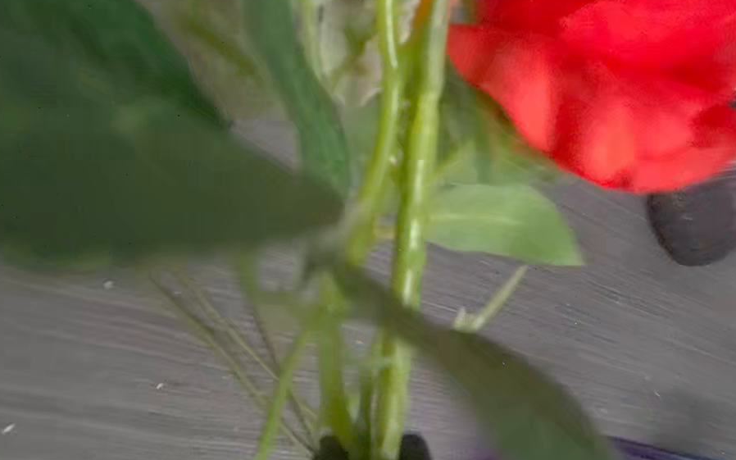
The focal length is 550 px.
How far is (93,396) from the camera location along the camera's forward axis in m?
0.290

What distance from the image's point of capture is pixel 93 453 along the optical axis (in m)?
0.285

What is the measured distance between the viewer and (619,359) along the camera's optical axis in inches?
21.93

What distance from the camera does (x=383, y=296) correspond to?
80 millimetres

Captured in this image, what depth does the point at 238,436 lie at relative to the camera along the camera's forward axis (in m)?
0.329

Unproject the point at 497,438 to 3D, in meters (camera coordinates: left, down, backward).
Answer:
(-0.019, 0.027, -0.083)

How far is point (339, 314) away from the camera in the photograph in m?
0.084

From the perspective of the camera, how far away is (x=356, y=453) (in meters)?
0.088

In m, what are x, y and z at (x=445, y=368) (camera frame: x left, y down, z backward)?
(-0.012, 0.020, -0.089)

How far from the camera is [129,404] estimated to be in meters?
0.300

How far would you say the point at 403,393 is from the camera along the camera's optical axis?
86 millimetres

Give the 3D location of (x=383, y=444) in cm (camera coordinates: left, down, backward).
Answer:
(-0.2, 2.9, -8.7)
